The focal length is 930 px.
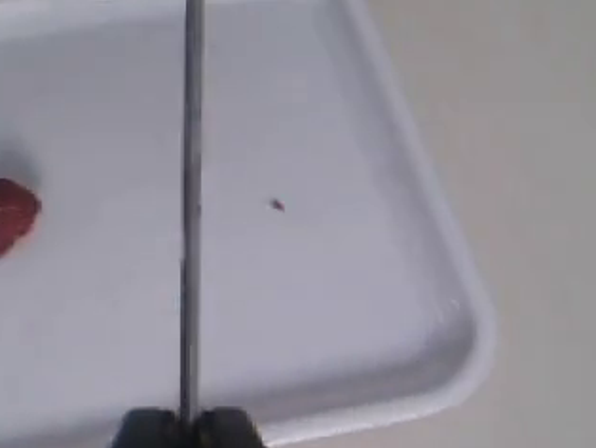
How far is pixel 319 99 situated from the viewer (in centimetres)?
35.1

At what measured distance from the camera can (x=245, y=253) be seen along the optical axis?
1.034ft

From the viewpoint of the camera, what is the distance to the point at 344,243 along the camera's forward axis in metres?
0.32

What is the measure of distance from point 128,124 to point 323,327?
4.15 inches

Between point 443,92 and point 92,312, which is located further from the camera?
point 443,92

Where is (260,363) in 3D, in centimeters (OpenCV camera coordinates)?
(-1.2, 4.4, 29.6)

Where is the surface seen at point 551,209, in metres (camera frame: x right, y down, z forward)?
(0.086, -0.005, 0.335)

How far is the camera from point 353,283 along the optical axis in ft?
1.02

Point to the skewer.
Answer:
(190,162)

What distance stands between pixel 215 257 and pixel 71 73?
97 mm

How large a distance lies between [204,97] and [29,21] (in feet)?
0.26

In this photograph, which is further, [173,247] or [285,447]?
[173,247]

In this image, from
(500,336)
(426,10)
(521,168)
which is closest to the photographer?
(500,336)

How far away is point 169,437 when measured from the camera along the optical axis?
105 millimetres

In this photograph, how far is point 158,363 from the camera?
0.29 meters

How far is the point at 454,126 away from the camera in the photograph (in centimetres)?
35.1

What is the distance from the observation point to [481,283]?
1.009 ft

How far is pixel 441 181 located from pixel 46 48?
158mm
